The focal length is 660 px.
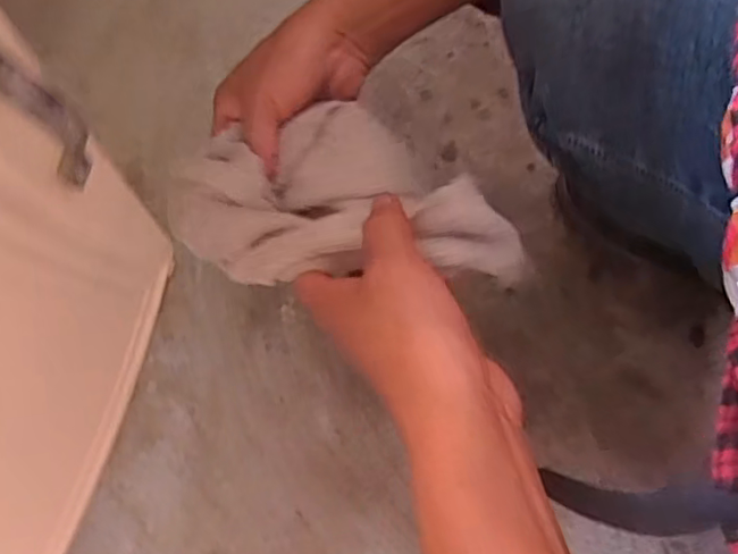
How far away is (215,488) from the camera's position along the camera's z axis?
540mm

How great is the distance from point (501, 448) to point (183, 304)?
1.380 ft

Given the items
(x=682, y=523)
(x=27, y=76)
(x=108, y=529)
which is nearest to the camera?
(x=27, y=76)

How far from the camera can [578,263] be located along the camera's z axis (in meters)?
0.617

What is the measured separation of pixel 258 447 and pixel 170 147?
30.4 centimetres

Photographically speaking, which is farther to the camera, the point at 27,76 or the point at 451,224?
the point at 451,224

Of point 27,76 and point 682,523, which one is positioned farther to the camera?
point 682,523

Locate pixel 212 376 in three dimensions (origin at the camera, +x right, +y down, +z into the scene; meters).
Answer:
(-0.136, 0.086, 0.572)

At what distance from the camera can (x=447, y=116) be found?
2.145 ft

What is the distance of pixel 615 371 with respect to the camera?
0.592m

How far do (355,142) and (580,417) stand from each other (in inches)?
13.73

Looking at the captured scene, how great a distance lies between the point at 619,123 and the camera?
0.300 metres

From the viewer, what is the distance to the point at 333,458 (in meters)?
0.552

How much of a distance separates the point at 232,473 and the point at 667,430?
0.369 meters

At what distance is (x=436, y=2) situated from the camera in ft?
1.226

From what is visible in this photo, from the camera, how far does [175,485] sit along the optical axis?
1.766 ft

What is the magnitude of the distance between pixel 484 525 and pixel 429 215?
144mm

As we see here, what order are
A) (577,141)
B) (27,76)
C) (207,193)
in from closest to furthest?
(27,76), (577,141), (207,193)

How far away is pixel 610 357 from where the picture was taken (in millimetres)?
596

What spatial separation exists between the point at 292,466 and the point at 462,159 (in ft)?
1.058

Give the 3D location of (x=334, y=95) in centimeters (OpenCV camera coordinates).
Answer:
(-2.0, -10.6, 38.6)

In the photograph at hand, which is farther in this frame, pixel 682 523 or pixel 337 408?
pixel 337 408

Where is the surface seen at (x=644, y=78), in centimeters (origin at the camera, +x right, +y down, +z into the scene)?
(11.7, -8.4, 28.5)
